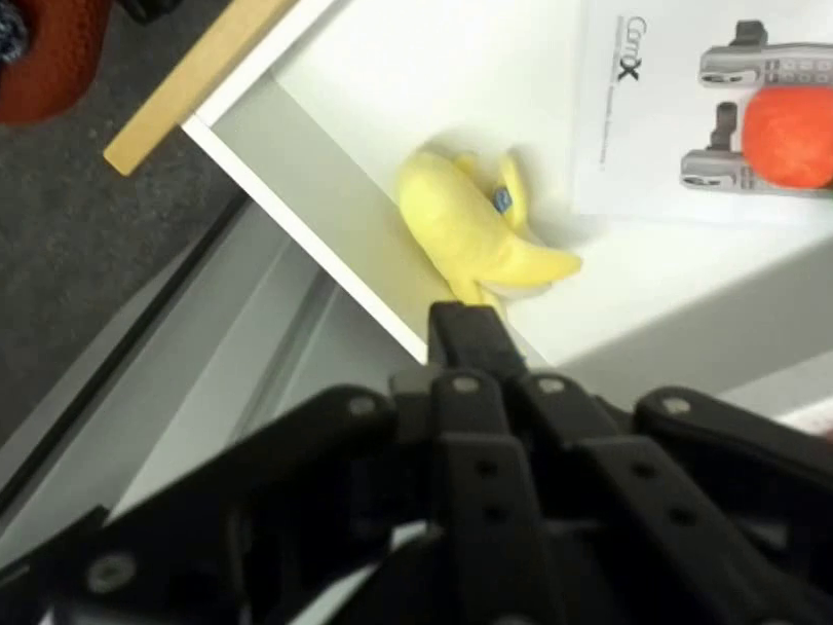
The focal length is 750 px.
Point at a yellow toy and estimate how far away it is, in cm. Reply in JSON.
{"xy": [451, 229], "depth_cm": 47.6}
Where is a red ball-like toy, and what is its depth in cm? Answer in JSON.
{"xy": [797, 136], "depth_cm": 38.3}
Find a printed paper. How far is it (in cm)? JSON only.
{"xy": [646, 161], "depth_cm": 46.5}
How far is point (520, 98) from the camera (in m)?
0.476
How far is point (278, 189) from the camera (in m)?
0.451
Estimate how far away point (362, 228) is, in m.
0.494
